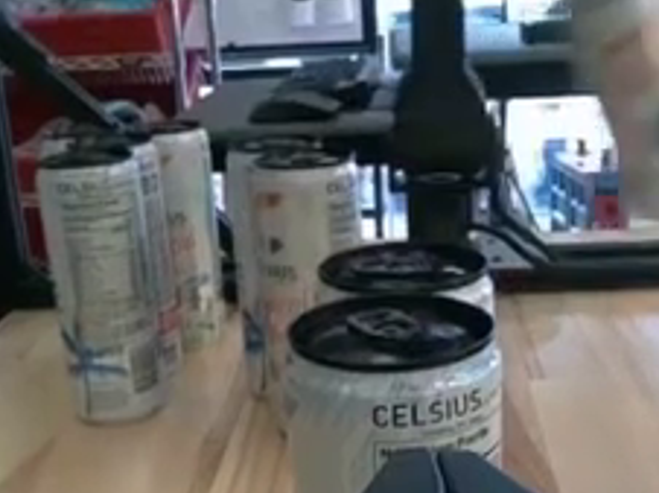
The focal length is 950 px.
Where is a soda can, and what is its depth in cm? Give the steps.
Position in the image: (88, 176)
Edge pixels: (55, 285), (151, 272)
Size in the image = sqrt((151 - 55)^2 + (285 - 272)^2) = 97 px
Actual size ≈ 5.3 cm
Distance from the camera = focal length * actual size / size in the image = 950 * 5.3 / 97 = 51.9 cm
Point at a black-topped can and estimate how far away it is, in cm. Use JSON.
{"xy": [392, 383], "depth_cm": 19.5}
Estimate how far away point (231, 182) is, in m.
0.545
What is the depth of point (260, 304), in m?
0.527
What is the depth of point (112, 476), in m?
0.507
